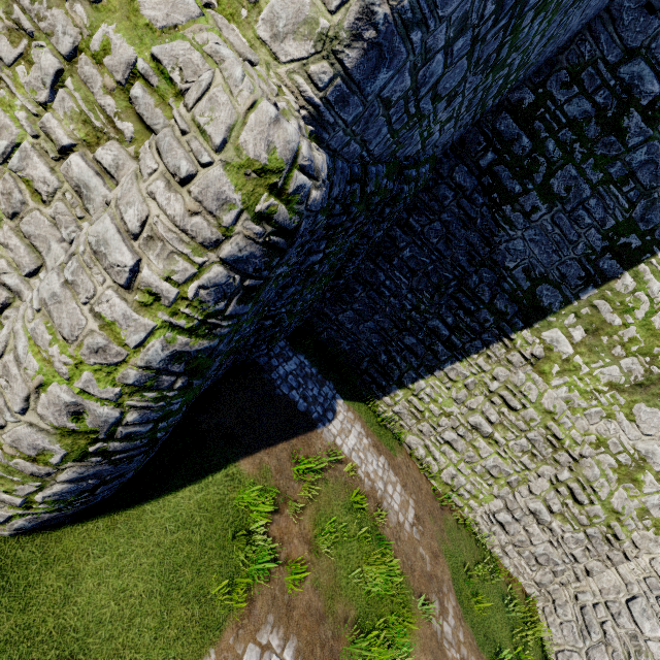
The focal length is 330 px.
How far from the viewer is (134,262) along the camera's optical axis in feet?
9.49

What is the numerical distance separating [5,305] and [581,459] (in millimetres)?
15025

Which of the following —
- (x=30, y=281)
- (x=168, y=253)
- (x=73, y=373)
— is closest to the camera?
(x=168, y=253)

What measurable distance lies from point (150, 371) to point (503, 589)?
13703mm

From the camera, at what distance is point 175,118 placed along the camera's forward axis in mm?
2775

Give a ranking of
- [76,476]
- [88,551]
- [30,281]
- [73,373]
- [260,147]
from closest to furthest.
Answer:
1. [260,147]
2. [73,373]
3. [30,281]
4. [76,476]
5. [88,551]

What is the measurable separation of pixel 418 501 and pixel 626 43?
13412mm

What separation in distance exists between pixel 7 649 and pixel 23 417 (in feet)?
8.90

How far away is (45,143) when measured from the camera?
3.21 meters

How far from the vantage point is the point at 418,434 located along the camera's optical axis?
1182 cm

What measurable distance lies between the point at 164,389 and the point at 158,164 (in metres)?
2.23

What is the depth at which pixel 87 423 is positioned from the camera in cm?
335

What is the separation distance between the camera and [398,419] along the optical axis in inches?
464

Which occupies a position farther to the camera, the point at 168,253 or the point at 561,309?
the point at 561,309

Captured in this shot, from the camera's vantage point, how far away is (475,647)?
8438 millimetres

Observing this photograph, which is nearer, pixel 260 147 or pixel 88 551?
pixel 260 147

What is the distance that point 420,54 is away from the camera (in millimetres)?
3516

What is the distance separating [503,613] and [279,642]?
344 inches

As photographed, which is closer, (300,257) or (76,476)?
(76,476)

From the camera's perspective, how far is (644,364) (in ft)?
33.0

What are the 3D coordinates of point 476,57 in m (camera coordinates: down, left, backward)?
(-3.96, -2.13, -4.79)

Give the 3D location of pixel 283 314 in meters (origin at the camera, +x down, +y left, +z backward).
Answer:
(-0.35, 1.02, -7.18)

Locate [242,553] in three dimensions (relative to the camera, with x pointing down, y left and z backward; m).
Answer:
(3.78, 1.48, -5.59)
